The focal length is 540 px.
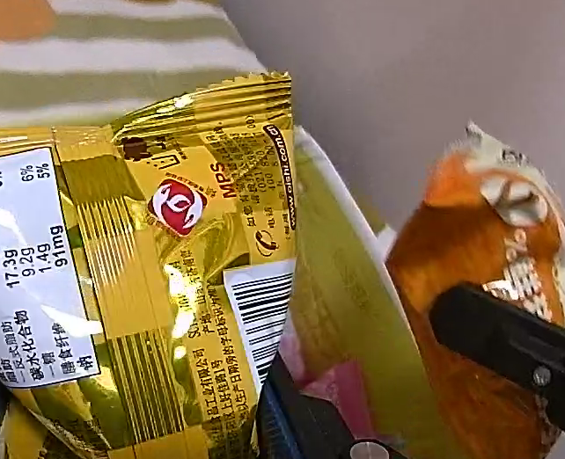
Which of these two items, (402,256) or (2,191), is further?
(402,256)

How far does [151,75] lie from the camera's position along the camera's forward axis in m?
0.815

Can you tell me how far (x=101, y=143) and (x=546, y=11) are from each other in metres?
0.835

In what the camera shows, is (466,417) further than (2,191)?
Yes

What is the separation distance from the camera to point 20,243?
0.088 metres

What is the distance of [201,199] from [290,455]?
0.164 feet

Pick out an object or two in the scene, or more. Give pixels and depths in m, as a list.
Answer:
- yellow-green bin (355,238): 0.333 m
- gold snack packet (118,341): 0.090 m

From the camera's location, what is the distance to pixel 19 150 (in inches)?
3.61

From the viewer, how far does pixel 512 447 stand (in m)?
0.141

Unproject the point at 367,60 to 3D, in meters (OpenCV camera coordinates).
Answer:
(0.174, -0.316, 0.998)

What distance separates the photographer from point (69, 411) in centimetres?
8.8

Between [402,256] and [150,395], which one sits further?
[402,256]

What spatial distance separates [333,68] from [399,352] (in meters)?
0.857

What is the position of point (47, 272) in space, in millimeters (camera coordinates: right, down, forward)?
(-41, 8, 88)

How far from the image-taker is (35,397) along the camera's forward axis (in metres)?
0.087

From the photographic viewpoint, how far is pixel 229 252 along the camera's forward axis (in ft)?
0.333

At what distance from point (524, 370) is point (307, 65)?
1.054 m

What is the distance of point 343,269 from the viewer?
33.3 cm
